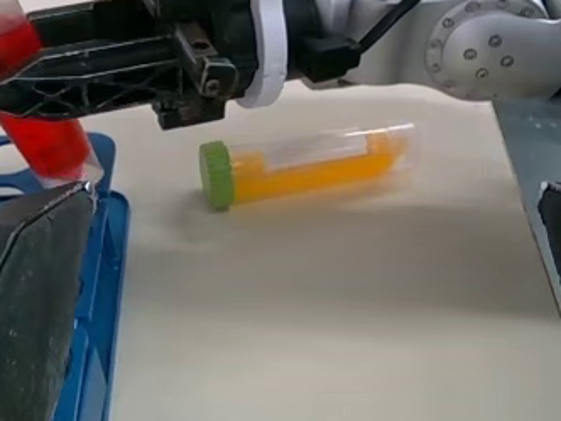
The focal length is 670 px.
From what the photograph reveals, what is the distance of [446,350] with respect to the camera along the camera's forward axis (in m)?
0.274

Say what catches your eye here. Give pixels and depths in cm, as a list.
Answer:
- yellow-orange tube (301, 164): 33.6 cm

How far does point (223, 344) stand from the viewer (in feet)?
0.909

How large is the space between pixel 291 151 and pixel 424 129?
0.099 meters

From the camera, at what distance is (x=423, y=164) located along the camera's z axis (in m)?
0.368

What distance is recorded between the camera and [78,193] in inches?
3.71

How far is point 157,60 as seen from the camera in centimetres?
24.6

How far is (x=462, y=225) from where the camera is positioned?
1.082 feet

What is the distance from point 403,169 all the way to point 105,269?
16.9cm

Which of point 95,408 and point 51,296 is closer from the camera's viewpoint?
point 51,296

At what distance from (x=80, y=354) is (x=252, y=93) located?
121 millimetres

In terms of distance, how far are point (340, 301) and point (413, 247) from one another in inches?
1.93

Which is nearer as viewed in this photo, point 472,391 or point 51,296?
point 51,296

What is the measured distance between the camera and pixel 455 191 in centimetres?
35.0

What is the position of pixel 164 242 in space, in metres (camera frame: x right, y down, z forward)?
(-0.056, 0.015, 0.322)

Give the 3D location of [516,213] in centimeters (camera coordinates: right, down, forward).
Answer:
(11.8, 0.1, 33.5)

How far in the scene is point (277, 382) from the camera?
0.863ft
